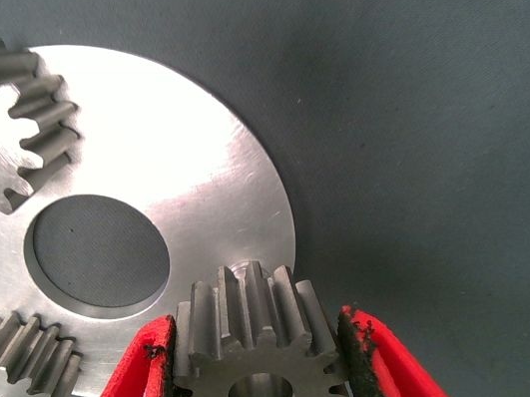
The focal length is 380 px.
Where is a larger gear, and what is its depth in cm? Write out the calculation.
Position in the image: (261, 370)
Opposite edges: (175, 362), (337, 347)
Apparent size = √((337 - 175)² + (362 - 347)²) = 163 px
True size ≈ 3.5 cm
Distance = focal length · true size / apparent size = 380 · 3.5 / 163 = 8.2 cm
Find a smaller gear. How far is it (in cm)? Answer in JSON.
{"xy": [3, 389], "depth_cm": 12.2}
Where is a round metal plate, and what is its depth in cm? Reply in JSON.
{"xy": [163, 150], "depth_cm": 11.6}
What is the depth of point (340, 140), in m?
0.12
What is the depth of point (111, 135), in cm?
11.3
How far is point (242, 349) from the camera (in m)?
0.08
